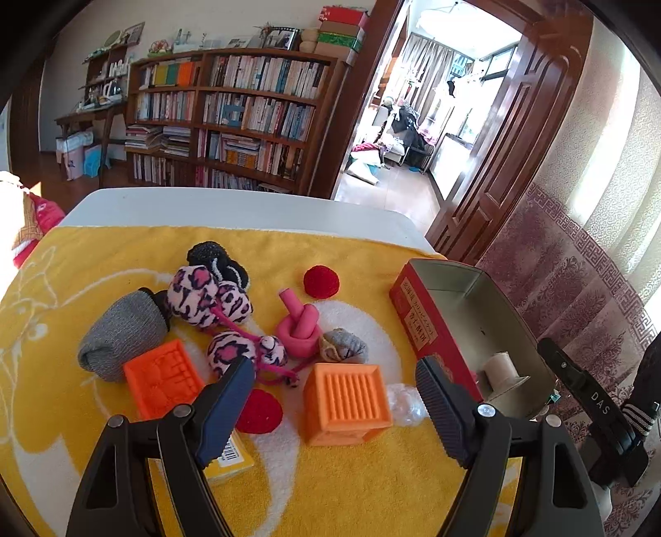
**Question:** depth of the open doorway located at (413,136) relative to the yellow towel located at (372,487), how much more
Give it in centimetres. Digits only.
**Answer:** 346.2

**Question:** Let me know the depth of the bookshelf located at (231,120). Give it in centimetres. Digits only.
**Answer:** 117.6

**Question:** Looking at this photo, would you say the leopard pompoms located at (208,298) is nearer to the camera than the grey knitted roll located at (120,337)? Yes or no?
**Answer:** no

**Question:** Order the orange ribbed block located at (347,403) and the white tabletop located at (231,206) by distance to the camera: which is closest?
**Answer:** orange ribbed block

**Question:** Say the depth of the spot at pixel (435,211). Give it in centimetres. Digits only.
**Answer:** 292.4

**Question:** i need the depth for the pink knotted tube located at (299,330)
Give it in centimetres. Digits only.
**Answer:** 23.7

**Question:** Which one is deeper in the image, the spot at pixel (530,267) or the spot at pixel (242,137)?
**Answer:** spot at pixel (242,137)

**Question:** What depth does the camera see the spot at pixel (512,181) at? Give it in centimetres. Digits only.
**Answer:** 81.4

